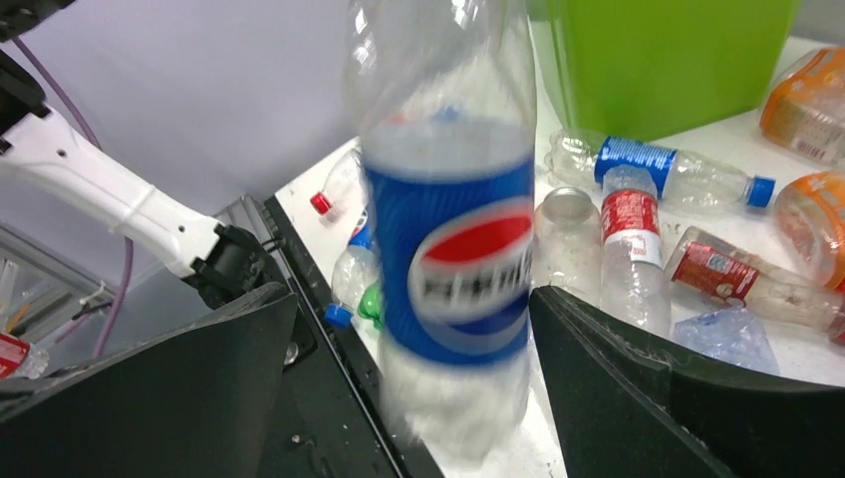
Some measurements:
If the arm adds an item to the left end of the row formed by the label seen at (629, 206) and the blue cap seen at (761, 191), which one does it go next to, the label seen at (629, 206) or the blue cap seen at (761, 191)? The label.
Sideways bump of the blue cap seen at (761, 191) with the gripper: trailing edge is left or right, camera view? Left.
